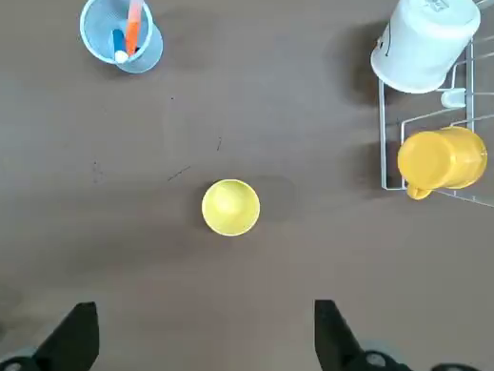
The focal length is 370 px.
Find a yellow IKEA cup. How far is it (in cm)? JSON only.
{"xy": [444, 157], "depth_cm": 39.7}
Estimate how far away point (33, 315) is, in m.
0.597
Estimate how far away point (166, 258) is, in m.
0.581
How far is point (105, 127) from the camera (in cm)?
55.9
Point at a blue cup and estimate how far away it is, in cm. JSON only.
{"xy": [105, 11], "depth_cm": 47.5}
